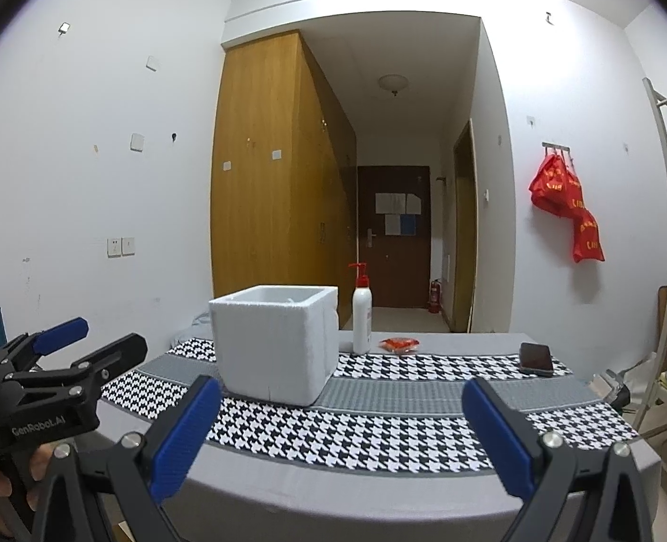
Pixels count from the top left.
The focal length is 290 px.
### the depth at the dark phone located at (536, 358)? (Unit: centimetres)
around 49.5 centimetres

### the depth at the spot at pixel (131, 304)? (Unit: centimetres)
around 116.4 centimetres

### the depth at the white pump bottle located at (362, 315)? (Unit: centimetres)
around 61.6 centimetres

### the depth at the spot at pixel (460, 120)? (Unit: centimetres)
around 234.5 centimetres

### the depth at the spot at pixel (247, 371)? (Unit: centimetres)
around 42.9 centimetres

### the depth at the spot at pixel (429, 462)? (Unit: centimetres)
around 27.4 centimetres

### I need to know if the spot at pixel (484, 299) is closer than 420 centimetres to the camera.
yes

